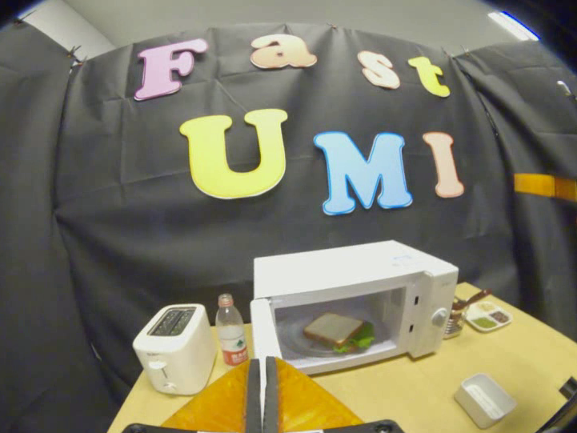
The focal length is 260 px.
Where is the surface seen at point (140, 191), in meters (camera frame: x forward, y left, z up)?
(0.720, 0.468, 0.105)

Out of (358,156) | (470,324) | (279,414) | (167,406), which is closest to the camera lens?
(279,414)

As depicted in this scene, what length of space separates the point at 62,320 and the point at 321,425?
0.930 metres

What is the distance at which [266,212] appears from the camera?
82.4 cm

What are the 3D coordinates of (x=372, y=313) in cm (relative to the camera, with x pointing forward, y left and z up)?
(64.4, -24.4, -29.9)

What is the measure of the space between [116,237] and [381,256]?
80.6 centimetres

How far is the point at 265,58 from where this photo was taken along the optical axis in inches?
32.69

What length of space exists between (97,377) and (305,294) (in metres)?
0.899

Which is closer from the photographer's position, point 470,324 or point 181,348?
point 181,348

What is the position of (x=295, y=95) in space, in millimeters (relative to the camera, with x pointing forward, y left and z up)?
(840, -37, 503)

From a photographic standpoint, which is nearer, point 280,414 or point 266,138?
point 280,414

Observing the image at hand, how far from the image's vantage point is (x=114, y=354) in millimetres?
697

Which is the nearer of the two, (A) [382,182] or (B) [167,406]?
(B) [167,406]

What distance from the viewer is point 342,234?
88.8 cm

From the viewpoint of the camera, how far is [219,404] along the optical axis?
76mm

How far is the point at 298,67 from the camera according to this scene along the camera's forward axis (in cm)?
84.0

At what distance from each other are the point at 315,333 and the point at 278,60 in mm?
1068

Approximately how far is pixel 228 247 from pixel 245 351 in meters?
0.377

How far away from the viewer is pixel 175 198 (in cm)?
74.6

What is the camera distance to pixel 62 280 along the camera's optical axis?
589 millimetres

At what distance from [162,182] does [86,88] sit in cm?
63.8

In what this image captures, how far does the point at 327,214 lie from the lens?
87.0 cm

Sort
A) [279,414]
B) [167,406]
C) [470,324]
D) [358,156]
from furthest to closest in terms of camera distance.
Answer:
1. [358,156]
2. [470,324]
3. [167,406]
4. [279,414]
